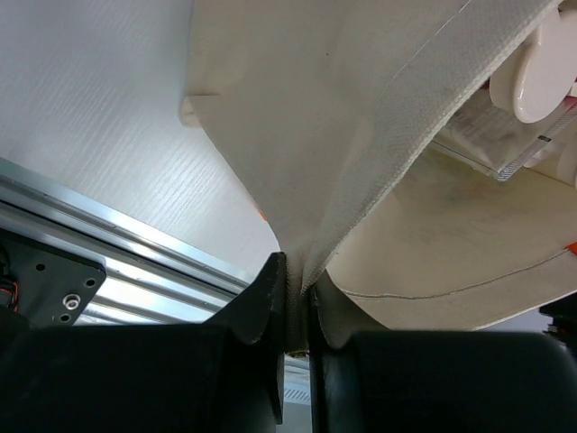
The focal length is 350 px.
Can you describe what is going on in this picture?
A black gripper is pinching the edge of a beige fabric bag or pouch over a pale, smooth surface. The bag hangs open on the right, showing a white rounded item and a clear plastic packet inside. Silvery metal rails and a dark plate with holes are visible at the lower left.
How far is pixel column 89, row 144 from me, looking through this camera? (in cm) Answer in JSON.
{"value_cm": 26.1}
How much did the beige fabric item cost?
The photo gives no way to tell what it cost.
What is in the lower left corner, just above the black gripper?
It is a dark plate with small round holes in it, beside some silvery metal rails.
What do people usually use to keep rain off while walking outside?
An umbrella or a raincoat.
